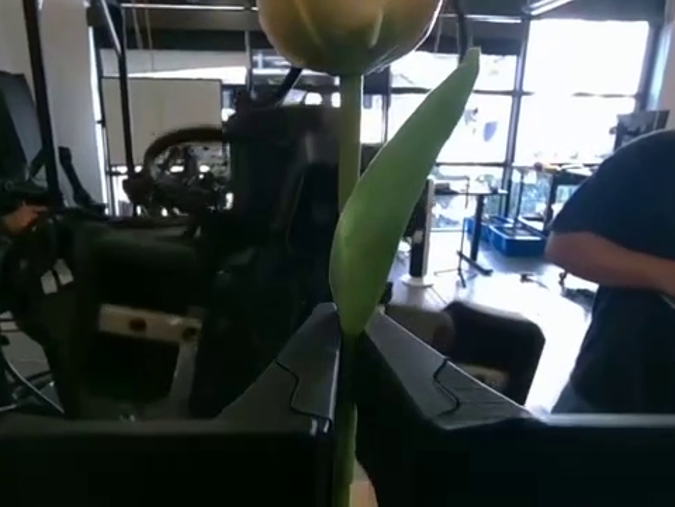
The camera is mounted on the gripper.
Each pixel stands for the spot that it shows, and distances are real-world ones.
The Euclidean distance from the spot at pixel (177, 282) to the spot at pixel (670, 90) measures 5.16 m.
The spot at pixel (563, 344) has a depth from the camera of 2.88 m.
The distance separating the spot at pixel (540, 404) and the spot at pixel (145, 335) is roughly 2.48 m.
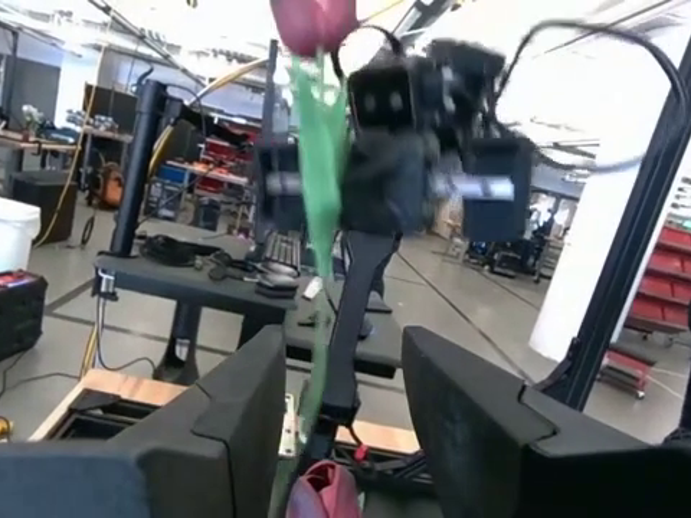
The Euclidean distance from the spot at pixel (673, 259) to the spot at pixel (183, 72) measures 5.58 m.
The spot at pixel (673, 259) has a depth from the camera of 5.04 m.
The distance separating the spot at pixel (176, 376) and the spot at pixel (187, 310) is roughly 0.35 m.
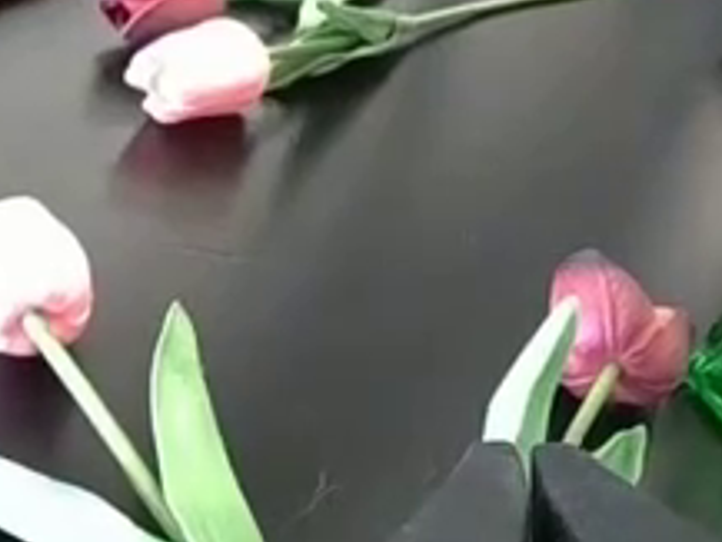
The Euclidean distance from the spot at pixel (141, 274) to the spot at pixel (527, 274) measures 0.12 m.
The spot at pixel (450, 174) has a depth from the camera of 0.39 m.
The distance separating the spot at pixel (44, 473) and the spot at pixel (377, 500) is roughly 0.08 m.
